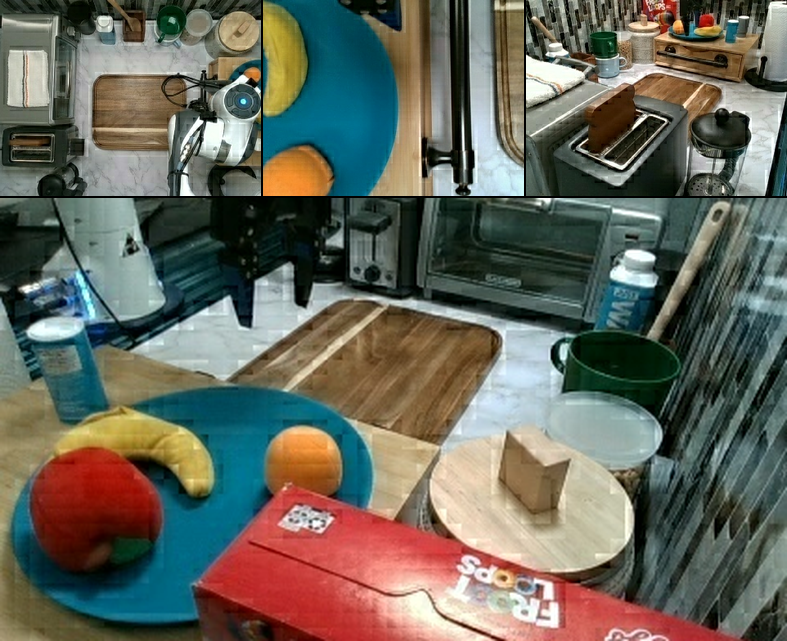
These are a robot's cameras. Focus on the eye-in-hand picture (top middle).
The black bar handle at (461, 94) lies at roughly 11 inches from the camera.
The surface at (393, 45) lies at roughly 10 inches from the camera.
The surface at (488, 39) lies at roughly 14 inches from the camera.
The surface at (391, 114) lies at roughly 9 inches from the camera.
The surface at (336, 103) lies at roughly 10 inches from the camera.
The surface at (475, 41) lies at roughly 14 inches from the camera.
